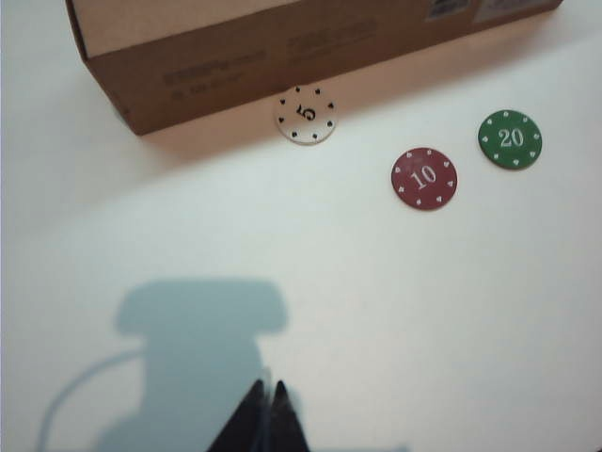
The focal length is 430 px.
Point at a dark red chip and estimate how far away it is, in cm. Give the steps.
Location: (425, 178)
Edge pixels: (391, 178), (456, 178)
Span in the image = 456 − 391 = 65 px
Actual span ≈ 3.9 cm
Depth = focal length × actual span / span in the image = 430 × 3.9 / 65 = 25.8 cm
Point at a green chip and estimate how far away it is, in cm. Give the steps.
Location: (509, 140)
Edge pixels: (487, 117), (532, 162)
Span in the image = √((532 − 487)² + (162 − 117)²) = 64 px
Actual span ≈ 3.9 cm
Depth = focal length × actual span / span in the image = 430 × 3.9 / 64 = 26.2 cm
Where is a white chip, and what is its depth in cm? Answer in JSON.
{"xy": [305, 115], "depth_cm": 26.0}
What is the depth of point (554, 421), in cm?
22.6
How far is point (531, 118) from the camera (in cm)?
27.0
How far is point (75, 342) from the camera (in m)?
0.225
